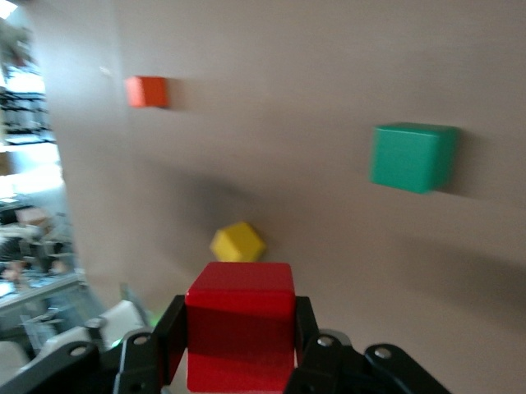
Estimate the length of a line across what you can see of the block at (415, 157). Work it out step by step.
Actual size ≈ 7.0 cm
Endpoints: (373, 153), (453, 161)
Apparent size = sqrt((453 - 373)^2 + (161 - 153)^2) = 80 px
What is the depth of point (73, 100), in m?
0.992
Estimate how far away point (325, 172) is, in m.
0.368
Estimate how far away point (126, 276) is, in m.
1.002
